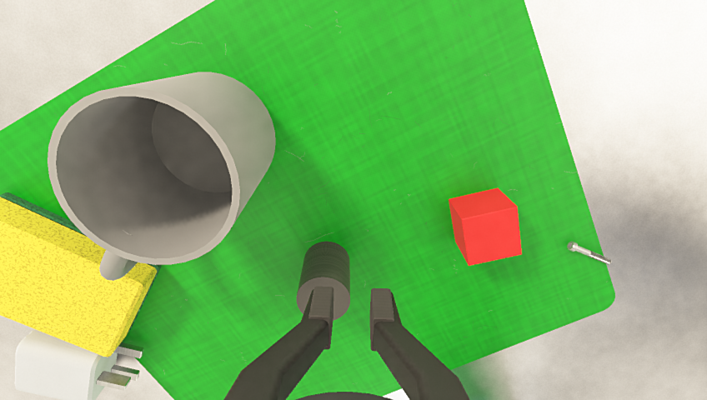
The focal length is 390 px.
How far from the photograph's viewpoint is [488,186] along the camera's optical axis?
241mm

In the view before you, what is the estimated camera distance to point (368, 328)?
280mm

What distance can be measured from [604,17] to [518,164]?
8.8cm

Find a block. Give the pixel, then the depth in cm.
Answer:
[485, 226], 21.7 cm

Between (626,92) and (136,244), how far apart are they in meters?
0.27

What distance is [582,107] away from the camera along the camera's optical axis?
22.6cm

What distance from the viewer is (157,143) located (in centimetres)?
22.4

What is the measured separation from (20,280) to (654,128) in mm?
382

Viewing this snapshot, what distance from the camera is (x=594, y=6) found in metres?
0.21

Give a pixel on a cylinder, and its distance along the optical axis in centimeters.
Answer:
[326, 272], 21.9 centimeters

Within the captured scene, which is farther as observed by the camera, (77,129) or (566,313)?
(566,313)

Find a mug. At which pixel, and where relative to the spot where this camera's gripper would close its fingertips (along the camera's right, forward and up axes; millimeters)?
(160,167), offset (-110, 57, 63)

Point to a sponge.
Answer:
[64,280]

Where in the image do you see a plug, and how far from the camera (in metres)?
(69, 368), 0.247 metres

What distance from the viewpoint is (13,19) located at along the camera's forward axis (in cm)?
20.4

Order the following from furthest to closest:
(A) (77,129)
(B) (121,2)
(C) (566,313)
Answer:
(C) (566,313) → (B) (121,2) → (A) (77,129)

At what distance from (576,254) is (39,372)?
0.35 metres

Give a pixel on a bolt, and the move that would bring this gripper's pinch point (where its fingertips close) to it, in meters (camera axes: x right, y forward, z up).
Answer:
[588,252], offset (0.153, 0.087, 0.010)

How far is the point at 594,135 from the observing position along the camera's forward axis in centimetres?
23.2

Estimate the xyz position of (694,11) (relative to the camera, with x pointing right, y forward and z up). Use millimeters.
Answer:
(181, 208, 100)

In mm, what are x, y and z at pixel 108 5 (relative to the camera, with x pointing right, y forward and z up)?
(-126, 202, 101)

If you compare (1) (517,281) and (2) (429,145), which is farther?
(1) (517,281)

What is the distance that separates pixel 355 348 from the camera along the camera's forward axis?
0.29 meters
